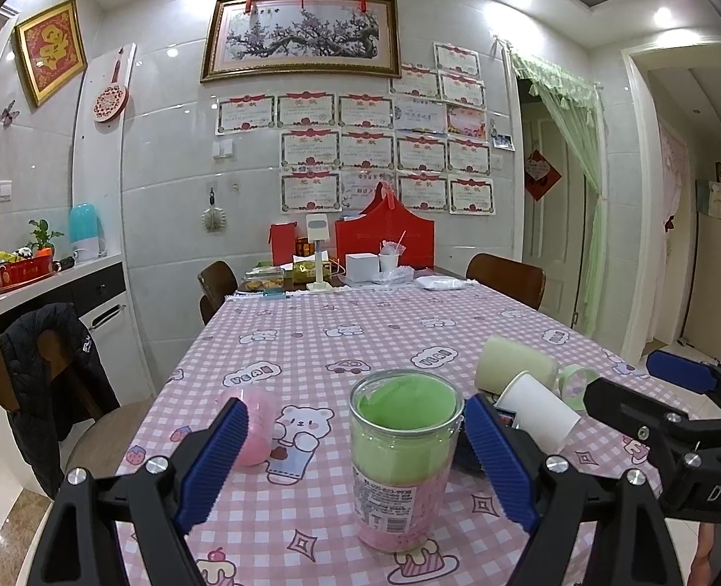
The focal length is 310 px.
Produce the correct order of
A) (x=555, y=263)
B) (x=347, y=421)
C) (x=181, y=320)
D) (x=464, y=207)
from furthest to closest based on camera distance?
1. (x=555, y=263)
2. (x=464, y=207)
3. (x=181, y=320)
4. (x=347, y=421)

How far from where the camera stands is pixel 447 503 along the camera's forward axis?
22.3 centimetres

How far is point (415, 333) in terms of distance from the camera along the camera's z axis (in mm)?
616

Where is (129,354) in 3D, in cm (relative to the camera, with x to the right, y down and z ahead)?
(-112.3, 27.4, 119.7)

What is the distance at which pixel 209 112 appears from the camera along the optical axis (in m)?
1.165

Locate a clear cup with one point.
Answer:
[402, 458]

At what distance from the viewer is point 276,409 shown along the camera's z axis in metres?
0.371

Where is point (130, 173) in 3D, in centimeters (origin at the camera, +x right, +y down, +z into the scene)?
(-110.5, -60.9, 113.9)

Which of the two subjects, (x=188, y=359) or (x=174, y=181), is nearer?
(x=188, y=359)

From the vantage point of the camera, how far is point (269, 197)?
4.362ft

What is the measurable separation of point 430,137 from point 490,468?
159.1 centimetres

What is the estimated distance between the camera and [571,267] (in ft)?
6.695

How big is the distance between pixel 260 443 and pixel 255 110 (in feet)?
4.681

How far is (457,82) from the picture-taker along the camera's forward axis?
1351 millimetres

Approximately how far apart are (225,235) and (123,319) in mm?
654

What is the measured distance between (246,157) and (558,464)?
58.39 inches

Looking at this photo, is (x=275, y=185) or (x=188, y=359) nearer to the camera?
(x=188, y=359)

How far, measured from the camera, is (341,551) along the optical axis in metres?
0.178
